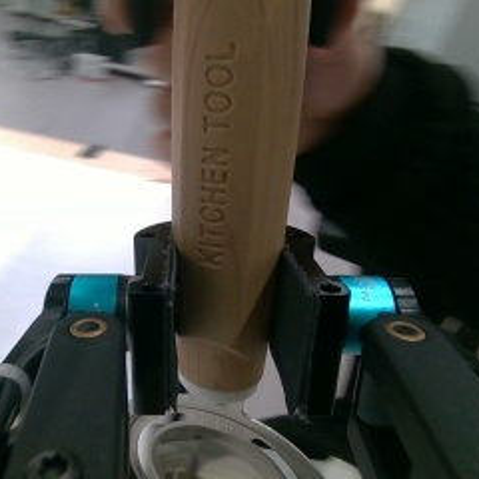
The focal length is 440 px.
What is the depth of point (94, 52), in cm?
343.0
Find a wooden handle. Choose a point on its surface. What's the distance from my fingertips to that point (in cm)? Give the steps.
Where the fingertips would meet: pixel (214, 268), depth ≈ 11.4 cm
Wooden handle: pixel (240, 36), depth ≈ 7.5 cm
Ahead = object depth − fingertip depth = 7.5 − 11.4 = -3.9 cm
Right of the fingertips ≈ 0.1 cm
Down from the fingertips ≈ -4.3 cm
Total distance = √(ahead² + right² + down²) = √((-3.9)² + 0.1² + (-4.3)²) = 5.8 cm
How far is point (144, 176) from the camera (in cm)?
53.8
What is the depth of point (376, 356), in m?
0.07
